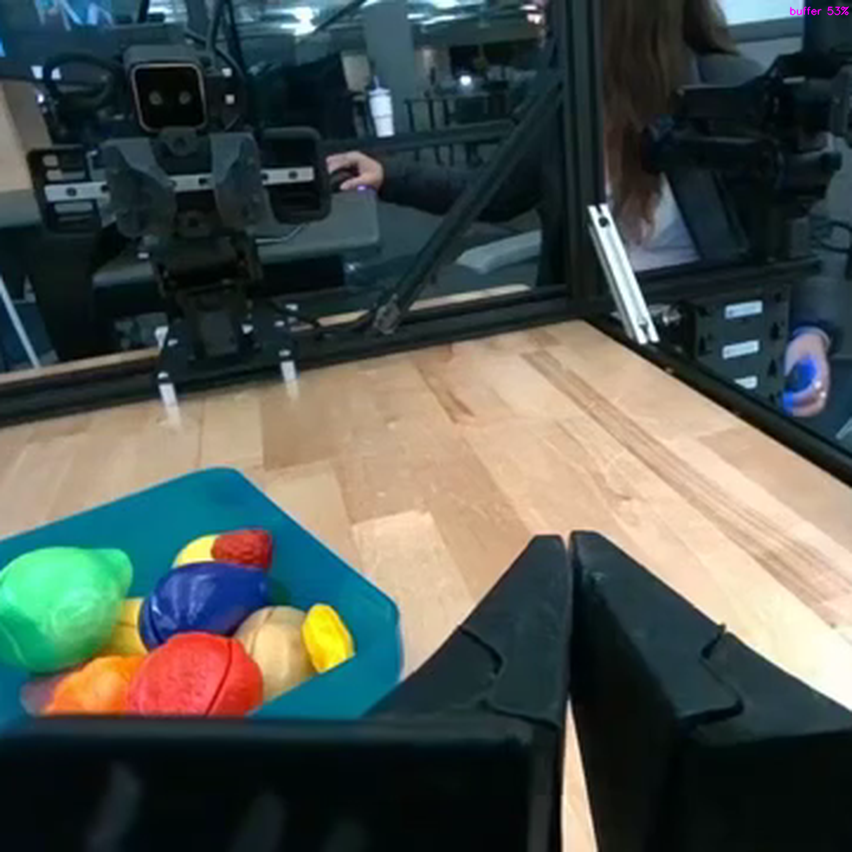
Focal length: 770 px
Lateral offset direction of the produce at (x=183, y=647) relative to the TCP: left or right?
left
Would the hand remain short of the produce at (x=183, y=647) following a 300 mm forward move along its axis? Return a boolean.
false
